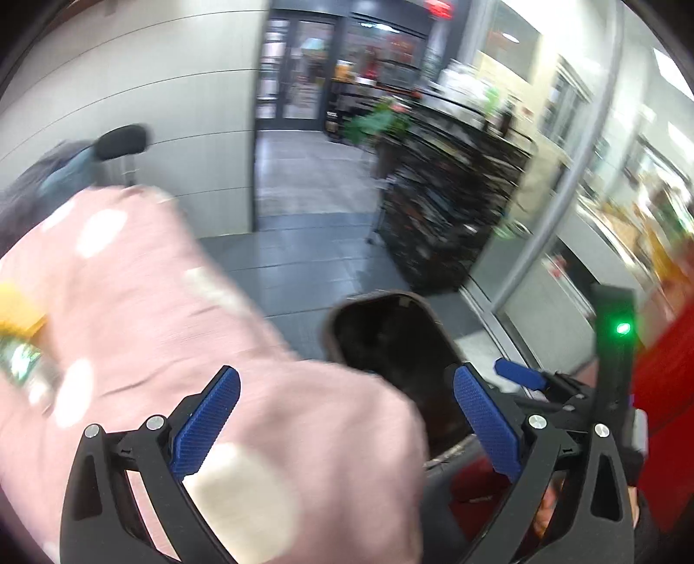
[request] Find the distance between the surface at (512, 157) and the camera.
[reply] It's about 30.8 inches away.
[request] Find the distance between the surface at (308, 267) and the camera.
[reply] It's about 50.2 inches away.
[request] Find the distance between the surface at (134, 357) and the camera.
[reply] It's about 5.2 inches away.
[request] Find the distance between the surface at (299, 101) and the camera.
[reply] It's about 131.4 inches away.
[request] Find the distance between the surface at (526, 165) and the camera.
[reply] It's about 32.4 inches away.
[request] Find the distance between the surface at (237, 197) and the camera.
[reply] It's about 47.3 inches away.
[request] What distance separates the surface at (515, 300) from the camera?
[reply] Depth: 42.8 inches.
